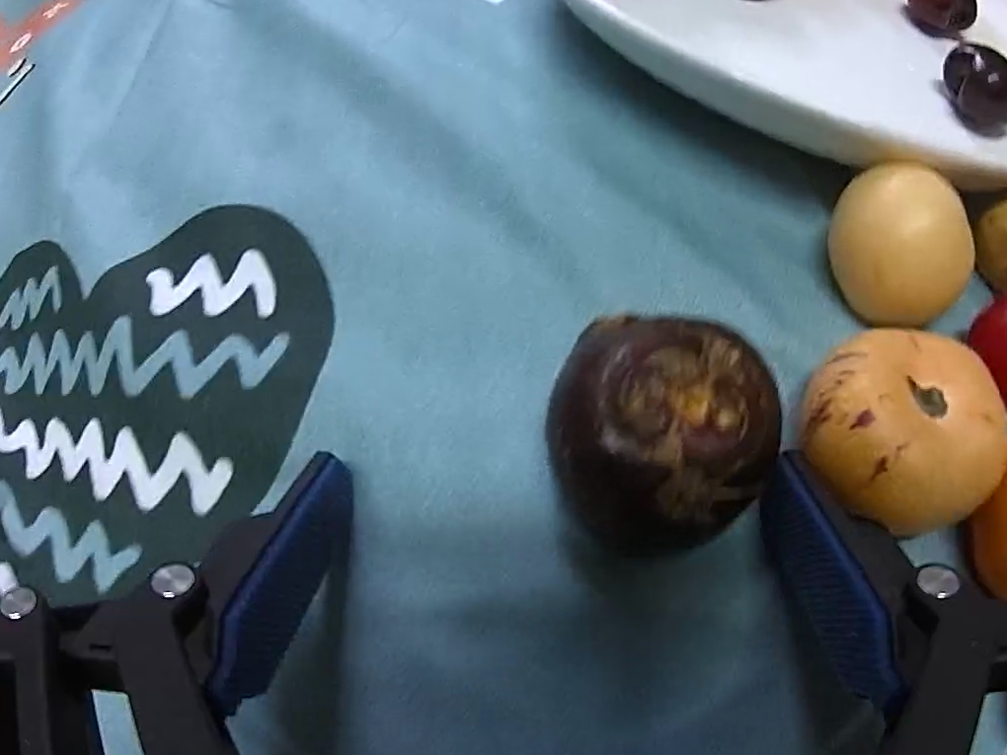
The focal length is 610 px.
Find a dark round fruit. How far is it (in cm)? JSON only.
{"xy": [660, 433], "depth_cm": 9.9}
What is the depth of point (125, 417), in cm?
11.9
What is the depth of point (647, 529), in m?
0.096
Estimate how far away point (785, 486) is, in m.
0.101
